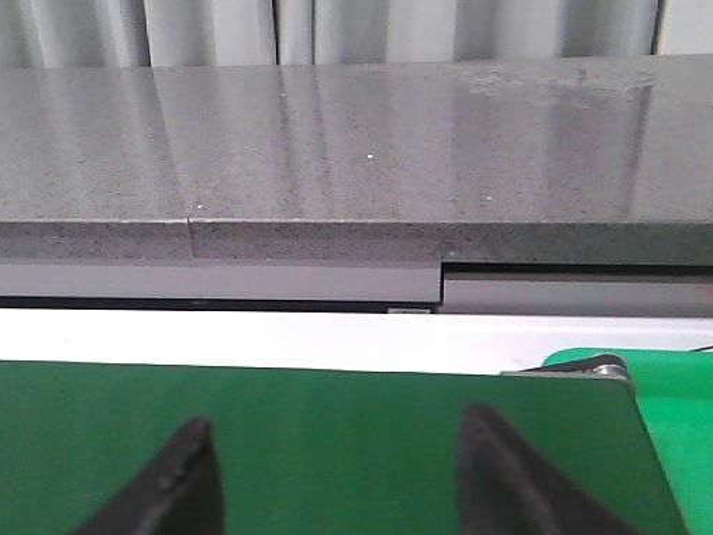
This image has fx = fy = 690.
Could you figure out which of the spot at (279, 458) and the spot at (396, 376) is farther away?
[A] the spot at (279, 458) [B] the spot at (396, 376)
[B] the spot at (396, 376)
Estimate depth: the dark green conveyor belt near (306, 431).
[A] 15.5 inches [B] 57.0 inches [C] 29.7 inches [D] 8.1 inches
[A] 15.5 inches
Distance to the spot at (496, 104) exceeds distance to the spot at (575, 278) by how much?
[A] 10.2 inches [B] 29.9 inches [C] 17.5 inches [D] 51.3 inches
[A] 10.2 inches
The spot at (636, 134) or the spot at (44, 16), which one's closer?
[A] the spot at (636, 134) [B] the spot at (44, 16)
[A] the spot at (636, 134)
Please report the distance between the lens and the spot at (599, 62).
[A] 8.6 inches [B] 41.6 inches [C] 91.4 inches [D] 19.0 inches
[B] 41.6 inches
